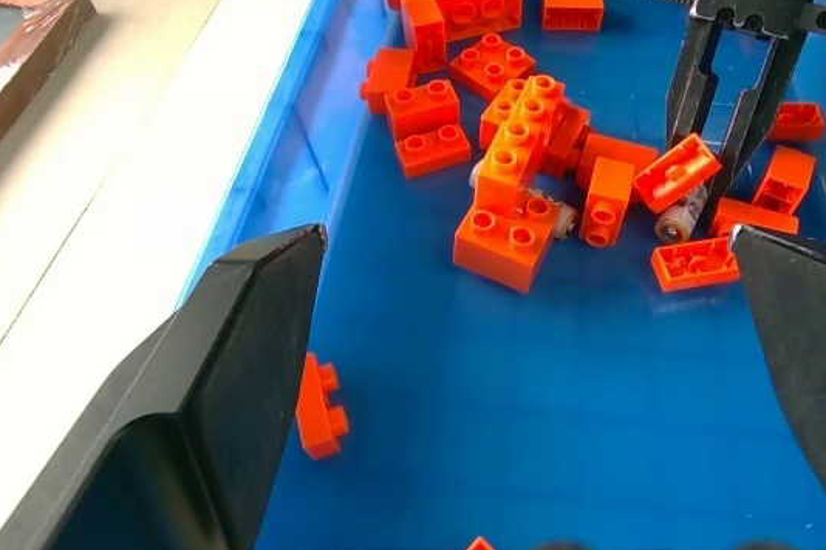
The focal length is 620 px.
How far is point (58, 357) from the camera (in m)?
0.217
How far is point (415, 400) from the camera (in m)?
0.202
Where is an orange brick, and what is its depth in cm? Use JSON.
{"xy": [611, 183], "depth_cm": 22.0}
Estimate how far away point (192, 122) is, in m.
0.282
